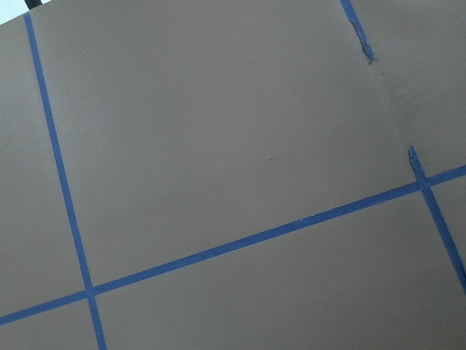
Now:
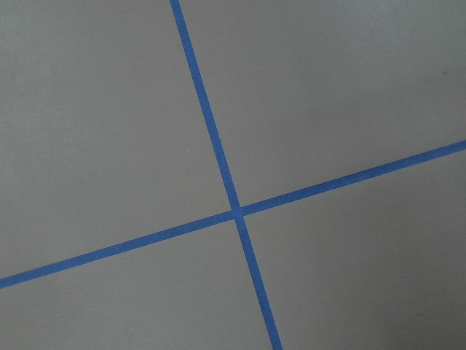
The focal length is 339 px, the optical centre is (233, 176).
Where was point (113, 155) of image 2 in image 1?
out of view
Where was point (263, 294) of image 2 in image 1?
out of view
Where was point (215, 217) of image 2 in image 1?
[72, 296]
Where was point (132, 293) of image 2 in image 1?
out of view
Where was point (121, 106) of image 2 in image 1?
[5, 199]
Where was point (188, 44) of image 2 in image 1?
[55, 145]
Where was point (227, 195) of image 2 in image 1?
[82, 276]
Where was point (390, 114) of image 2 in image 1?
[221, 200]
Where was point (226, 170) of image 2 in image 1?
[82, 254]
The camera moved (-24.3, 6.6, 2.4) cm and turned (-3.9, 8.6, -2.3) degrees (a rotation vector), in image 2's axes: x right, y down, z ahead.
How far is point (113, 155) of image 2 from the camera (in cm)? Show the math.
Match in image 1: out of view, so can't triangulate
Estimated depth ≈ 37.1 cm
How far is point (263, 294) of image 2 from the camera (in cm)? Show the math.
Match in image 1: out of view, so can't triangulate
Estimated depth ≈ 35.8 cm
